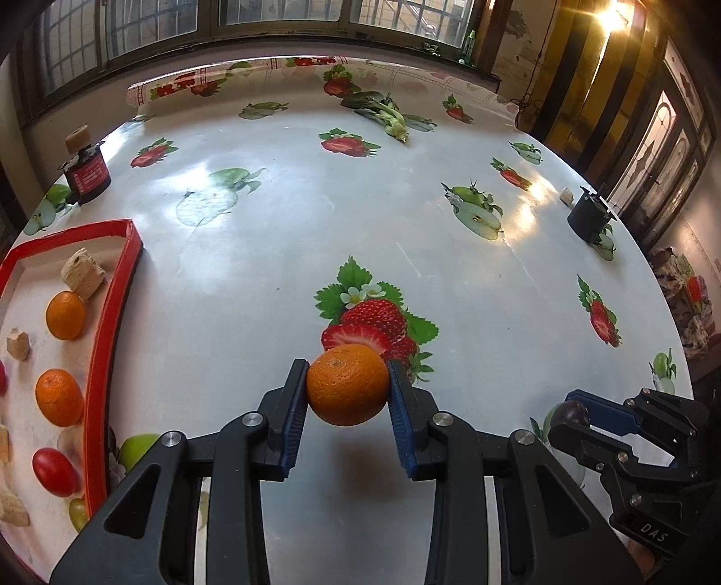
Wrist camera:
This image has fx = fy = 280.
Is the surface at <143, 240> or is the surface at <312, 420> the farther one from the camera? In this photo, of the surface at <143, 240> and the surface at <312, 420>, the more distant one is the surface at <143, 240>.
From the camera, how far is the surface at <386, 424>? The surface at <386, 424> appears at a camera distance of 13.7cm.
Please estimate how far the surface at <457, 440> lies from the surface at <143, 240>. The estimated distance from the surface at <143, 240> to the surface at <457, 440> is 25.2cm.
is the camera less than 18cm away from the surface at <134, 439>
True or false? true
